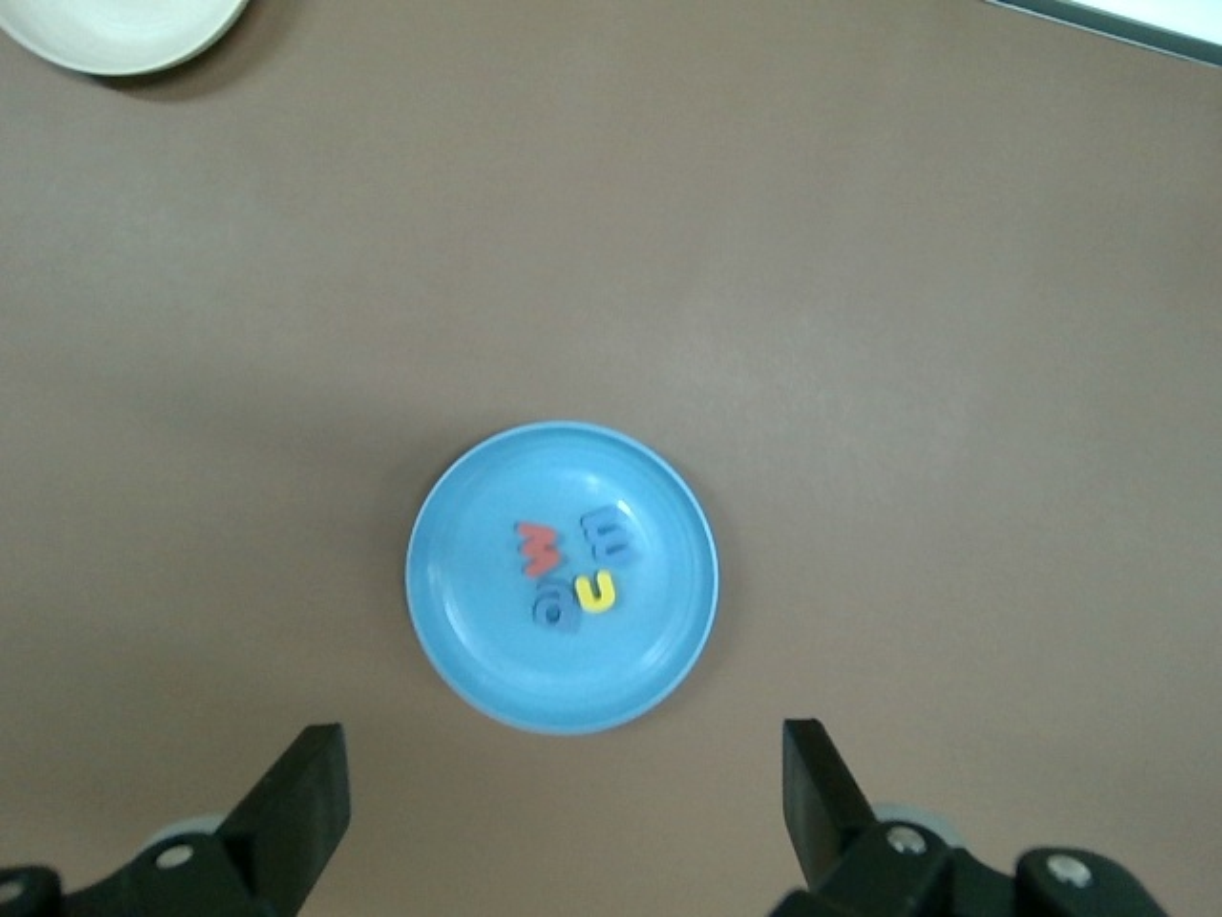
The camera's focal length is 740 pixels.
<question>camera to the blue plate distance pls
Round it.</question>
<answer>0.48 meters</answer>
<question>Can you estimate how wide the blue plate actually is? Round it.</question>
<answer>0.20 meters</answer>
